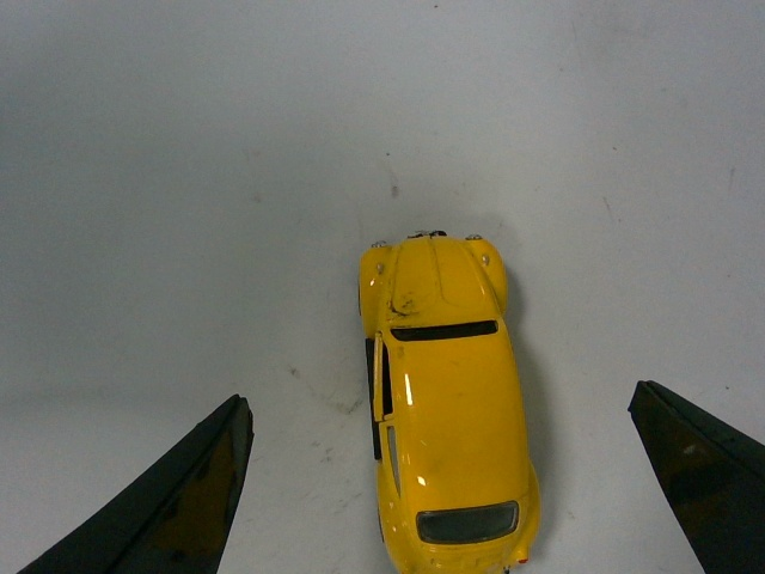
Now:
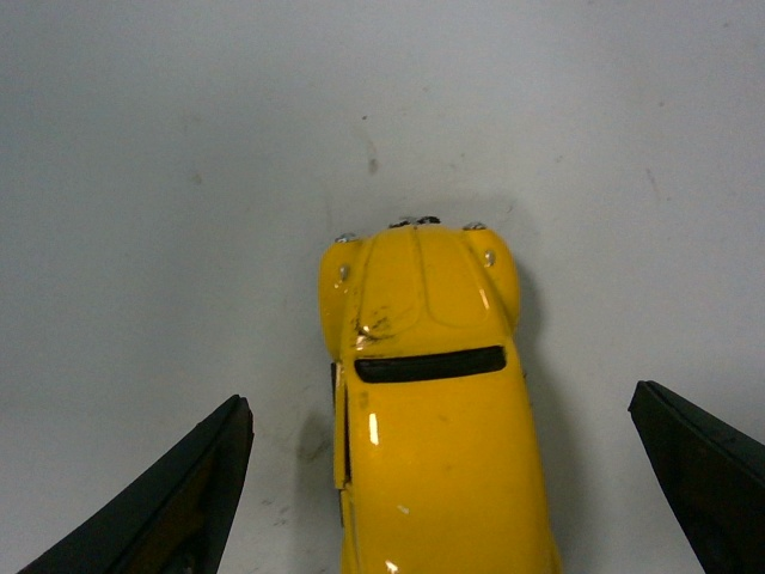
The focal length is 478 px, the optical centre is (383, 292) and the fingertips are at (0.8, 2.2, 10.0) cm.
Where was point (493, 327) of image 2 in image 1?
[488, 307]
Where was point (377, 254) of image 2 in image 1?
[404, 255]
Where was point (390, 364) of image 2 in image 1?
[415, 332]
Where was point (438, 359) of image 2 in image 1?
[449, 328]
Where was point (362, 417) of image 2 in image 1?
[399, 364]
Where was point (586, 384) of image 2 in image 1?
[557, 357]
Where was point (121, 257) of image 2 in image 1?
[198, 259]
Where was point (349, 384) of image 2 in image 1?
[388, 343]
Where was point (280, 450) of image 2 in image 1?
[325, 404]
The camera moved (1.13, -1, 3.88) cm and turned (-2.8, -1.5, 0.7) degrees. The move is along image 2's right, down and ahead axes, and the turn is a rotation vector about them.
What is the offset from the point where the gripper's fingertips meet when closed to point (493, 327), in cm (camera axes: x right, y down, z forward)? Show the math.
Same point in image 1: (488, 307)
Lens distortion: small
Corrected for the turn = (488, 307) rotated by (2.8, 1.5, -0.7) degrees = (501, 282)
Parallax in y = 282 - 327 = -45 px
Pixels from centre = 282 - 292 = -10 px
Depth = (focal length * move down - pixels from centre * move ahead) / parallax = (478 * (-1) - (-10) * 3.88) / (-45) = (-478 - (-38.8)) / (-45) = -439.2 / (-45) = 9.8 cm
Right of the camera = (x - centre x) * depth / focal length = (493 - 383) * 9.8 / 478 = 2.3 cm
Down from the camera = (y - centre y) * depth / focal length = (327 - 292) * 9.8 / 478 = 0.7 cm
From the fingertips = (right, down, depth) - fingertips = (2.3, 0.7, 9.8) - (0.8, 2.2, 10.0) = (1.5, -1.5, -0.2) cm
Would closing now pinch that exact spot? maybe
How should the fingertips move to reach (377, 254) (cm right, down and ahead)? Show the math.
Same point in image 1: (404, 255)
Lens distortion: small
Corrected for the turn = (404, 255) rotated by (2.8, 1.5, -0.7) degrees = (416, 231)
Parallax in x = 416 - 377 = 39 px
Pixels from centre = 416 - 383 = 33 px
Depth = (focal length * move right - pixels from centre * move ahead) / parallax = (478 * 1.13 - 33 * 3.88) / 39 = (540.14 - 128.04) / 39 = 412.1 / 39 = 10.6 cm
Right of the camera = (x - centre x) * depth / focal length = (377 - 383) * 10.6 / 478 = -0.1 cm
Down from the camera = (y - centre y) * depth / focal length = (254 - 292) * 10.6 / 478 = -0.8 cm
From the fingertips = (right, down, depth) - fingertips = (-0.1, -0.8, 10.6) - (0.8, 2.2, 10.0) = (-0.9, -3.0, 0.6) cm
Would closing now pinch that exact spot? no
